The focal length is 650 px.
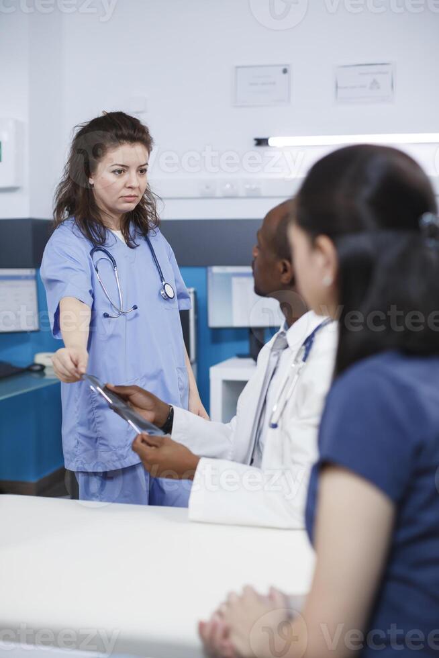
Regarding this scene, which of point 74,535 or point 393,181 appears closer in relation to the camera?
point 393,181

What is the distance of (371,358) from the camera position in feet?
1.79

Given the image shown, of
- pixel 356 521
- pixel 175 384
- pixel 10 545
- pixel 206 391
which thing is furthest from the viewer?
pixel 206 391

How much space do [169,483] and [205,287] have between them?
155 cm

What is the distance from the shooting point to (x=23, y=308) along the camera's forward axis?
2943mm

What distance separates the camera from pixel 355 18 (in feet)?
9.27

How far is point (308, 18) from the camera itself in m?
2.85

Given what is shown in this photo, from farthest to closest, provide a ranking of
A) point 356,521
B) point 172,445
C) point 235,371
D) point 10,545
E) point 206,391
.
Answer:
point 206,391 > point 235,371 > point 172,445 > point 10,545 > point 356,521

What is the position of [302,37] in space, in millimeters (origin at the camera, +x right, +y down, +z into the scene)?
(362, -1273, 2854)

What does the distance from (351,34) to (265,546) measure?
2.55 metres

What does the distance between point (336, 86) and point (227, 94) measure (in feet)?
1.58

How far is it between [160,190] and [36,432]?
1.22 meters

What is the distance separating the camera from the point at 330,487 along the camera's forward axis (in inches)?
20.0

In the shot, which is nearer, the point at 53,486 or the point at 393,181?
the point at 393,181

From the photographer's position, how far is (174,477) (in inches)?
44.1

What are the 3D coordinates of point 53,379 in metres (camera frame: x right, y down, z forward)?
(-0.68, 0.20, 2.68)

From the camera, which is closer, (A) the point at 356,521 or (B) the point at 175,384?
(A) the point at 356,521

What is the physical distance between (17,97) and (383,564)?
2.77 m

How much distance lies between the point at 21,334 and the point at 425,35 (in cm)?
218

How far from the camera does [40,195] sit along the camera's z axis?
9.59ft

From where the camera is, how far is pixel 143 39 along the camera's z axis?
2961 millimetres

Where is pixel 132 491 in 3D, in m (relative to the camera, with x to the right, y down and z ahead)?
(-0.21, 0.39, 1.56)

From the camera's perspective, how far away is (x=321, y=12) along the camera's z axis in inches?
112
